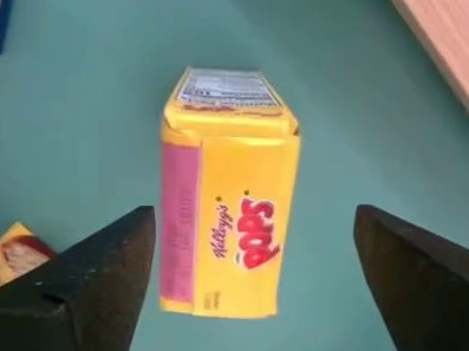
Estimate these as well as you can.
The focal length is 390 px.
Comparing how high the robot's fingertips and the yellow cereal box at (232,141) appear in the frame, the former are lower.
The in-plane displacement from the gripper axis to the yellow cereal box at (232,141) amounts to 0.9 cm to the left and 2.2 cm up.
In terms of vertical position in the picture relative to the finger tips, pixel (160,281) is further down.
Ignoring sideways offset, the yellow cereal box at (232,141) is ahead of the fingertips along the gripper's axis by 1.0 cm.
